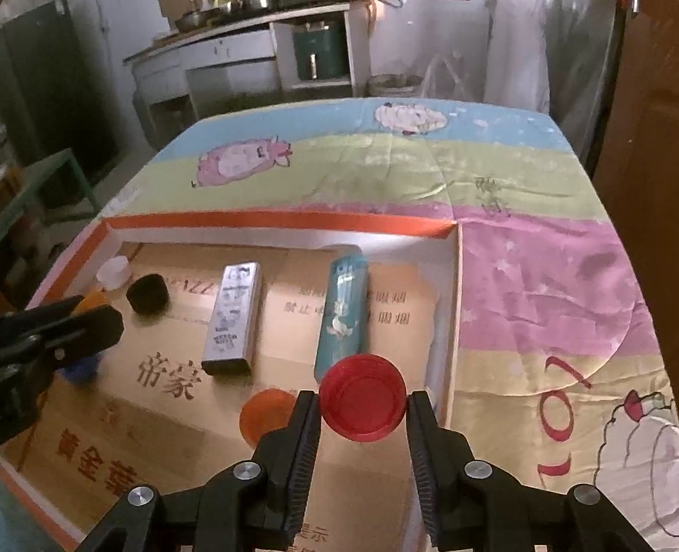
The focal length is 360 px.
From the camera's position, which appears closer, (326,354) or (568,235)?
(326,354)

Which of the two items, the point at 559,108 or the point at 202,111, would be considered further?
the point at 202,111

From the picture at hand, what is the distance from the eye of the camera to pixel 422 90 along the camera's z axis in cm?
104.8

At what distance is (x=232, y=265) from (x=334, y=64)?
4.979 ft

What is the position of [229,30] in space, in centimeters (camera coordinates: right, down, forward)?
(-49.6, -107.8, 125.2)

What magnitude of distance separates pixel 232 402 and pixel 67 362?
8.5cm

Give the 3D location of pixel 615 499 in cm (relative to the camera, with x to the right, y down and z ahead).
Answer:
(12.7, 10.1, 10.5)

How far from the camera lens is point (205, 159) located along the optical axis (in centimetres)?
39.6

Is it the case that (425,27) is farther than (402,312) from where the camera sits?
Yes

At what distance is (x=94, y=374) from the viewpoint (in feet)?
0.628

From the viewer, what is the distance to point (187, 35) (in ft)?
4.289

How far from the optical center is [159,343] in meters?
0.200

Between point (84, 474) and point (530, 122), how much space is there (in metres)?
0.546

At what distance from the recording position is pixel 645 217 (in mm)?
521

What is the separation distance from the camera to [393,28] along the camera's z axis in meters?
1.514

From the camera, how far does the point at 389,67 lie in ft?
5.512

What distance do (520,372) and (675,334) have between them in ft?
1.620

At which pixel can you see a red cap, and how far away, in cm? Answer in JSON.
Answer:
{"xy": [362, 396], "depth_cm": 11.3}
